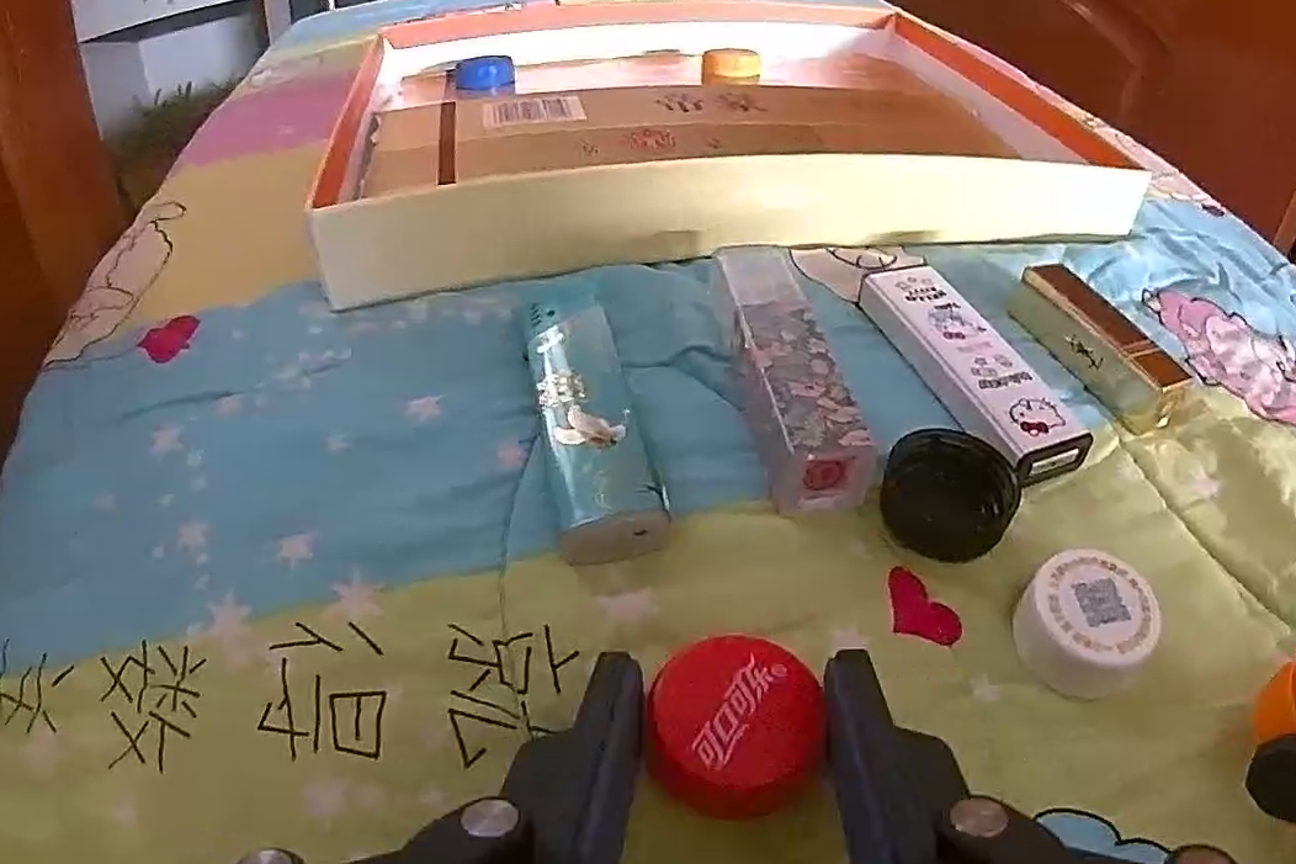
Input: If you slide a card upward over the picture from the bottom, which of the teal lighter or the amber cap seen at (729, 64) disappears sooner?
Output: the teal lighter
Input: If the teal lighter and the black cap seen at (951, 493) swapped places, which one would move rightward in the picture, the black cap seen at (951, 493) or the teal lighter?
Output: the teal lighter
Input: An arm moving in from the image's right side grabs the first object it reaches horizontally. Which is it, the blue cap seen at (483, 75) or the white cap seen at (1088, 623)?
Output: the white cap
Input: Suppose a pointer is wrongly resting on the teal lighter instead of the black cap seen at (951, 493). To fix it, should it slide right or left in the picture?
Output: right
Input: Going from the bottom of the image toward the top, which do you get to later: the black cap seen at (951, 493) or the white cap seen at (1088, 623)?
Output: the black cap
